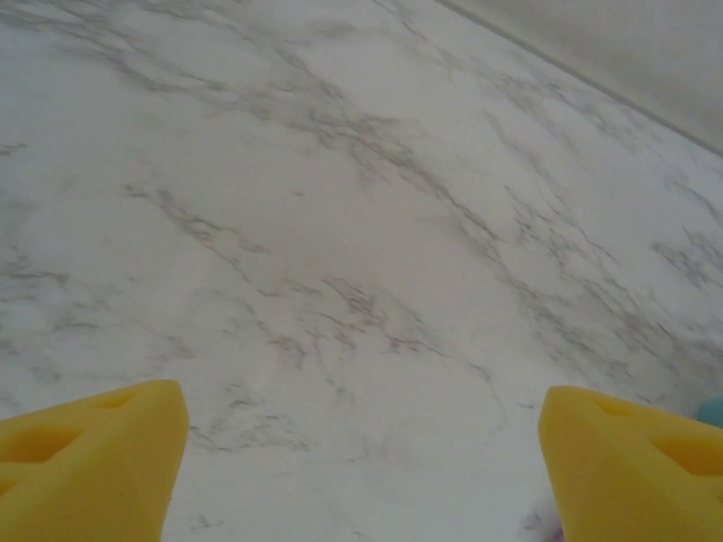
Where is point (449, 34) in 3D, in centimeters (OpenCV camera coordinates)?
(8.8, -23.1, 42.9)

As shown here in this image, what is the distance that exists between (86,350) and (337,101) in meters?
0.25

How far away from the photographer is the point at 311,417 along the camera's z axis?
261 millimetres

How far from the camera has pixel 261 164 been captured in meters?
0.31

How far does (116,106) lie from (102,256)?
0.11 metres

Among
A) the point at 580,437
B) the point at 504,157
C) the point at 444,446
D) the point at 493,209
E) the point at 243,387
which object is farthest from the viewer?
the point at 504,157

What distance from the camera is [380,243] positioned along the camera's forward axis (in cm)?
31.8

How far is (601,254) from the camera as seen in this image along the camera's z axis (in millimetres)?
379

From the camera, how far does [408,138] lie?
364mm

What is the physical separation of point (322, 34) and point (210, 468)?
34.6 cm

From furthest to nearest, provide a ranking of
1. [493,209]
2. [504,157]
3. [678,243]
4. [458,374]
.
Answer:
[678,243] → [504,157] → [493,209] → [458,374]

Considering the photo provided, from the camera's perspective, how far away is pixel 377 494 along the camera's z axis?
0.26 m

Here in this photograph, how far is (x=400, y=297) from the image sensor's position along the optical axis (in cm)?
30.7

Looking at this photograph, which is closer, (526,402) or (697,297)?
(526,402)

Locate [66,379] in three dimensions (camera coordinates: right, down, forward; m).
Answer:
(-0.156, 0.058, 0.231)

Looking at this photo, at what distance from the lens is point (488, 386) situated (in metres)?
0.30

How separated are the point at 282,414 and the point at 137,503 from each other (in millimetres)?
182

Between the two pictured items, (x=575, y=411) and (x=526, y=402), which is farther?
(x=526, y=402)

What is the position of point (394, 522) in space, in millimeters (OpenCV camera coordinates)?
(21, 146, 253)

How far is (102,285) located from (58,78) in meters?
0.15

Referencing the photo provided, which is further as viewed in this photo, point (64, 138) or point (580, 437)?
point (64, 138)

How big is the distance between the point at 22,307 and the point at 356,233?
0.20 meters

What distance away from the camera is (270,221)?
0.982 ft
